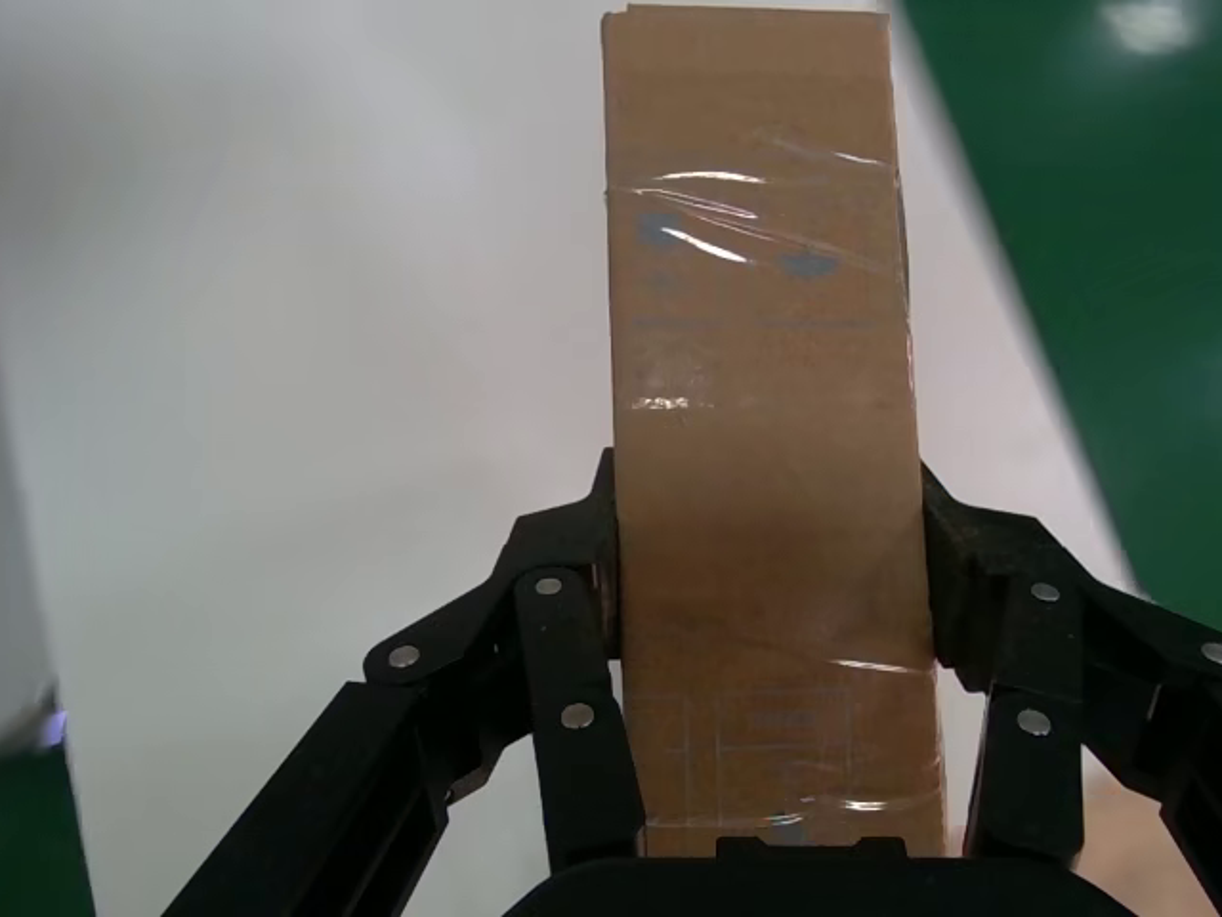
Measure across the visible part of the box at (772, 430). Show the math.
Real size ≈ 5.1 cm
Opposite edges: (615, 442), (913, 421)
Size in pixels = √((913 − 615)² + (442 − 421)²) = 299 px
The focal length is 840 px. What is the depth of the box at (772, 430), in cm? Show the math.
Distance = focal length × real size / size in pixels = 840 × 5.1 / 299 = 14.3 cm
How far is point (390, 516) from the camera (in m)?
0.448
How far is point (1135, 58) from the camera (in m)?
0.556
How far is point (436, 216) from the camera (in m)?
0.479
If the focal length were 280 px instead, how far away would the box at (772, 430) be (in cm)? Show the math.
Distance = focal length × real size / size in pixels = 280 × 5.1 / 299 = 4.8 cm
